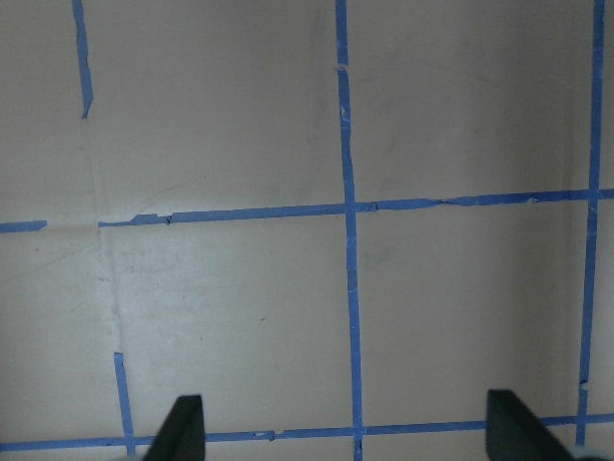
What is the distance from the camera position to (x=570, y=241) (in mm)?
461

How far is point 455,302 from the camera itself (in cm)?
47.3

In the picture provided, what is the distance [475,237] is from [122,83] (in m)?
0.37

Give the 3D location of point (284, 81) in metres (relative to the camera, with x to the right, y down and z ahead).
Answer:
(-0.021, -0.140, 0.440)

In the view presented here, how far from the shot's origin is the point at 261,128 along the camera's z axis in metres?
0.45

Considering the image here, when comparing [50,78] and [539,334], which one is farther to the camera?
[539,334]

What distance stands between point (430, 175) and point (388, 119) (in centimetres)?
6.8

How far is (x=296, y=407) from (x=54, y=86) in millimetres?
400

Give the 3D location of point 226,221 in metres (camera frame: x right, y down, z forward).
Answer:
(-0.079, -0.008, 0.462)

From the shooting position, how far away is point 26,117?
44.7cm

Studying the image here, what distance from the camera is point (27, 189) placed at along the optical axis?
458mm

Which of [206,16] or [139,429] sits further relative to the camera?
[139,429]

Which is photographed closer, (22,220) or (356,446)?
(22,220)

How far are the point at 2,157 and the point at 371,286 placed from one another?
38.4cm

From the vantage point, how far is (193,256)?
0.47 metres

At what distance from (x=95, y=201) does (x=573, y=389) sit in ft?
1.73

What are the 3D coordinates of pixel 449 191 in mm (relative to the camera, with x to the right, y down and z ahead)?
(139, -38, 455)

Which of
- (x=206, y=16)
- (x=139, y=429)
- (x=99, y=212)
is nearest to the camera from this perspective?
(x=206, y=16)

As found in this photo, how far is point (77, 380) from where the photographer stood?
490 mm

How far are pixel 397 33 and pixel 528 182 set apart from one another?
0.625ft

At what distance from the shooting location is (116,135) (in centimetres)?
44.9

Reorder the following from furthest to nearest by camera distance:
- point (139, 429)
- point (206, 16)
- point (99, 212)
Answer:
1. point (139, 429)
2. point (99, 212)
3. point (206, 16)

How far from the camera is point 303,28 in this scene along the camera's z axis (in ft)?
1.42
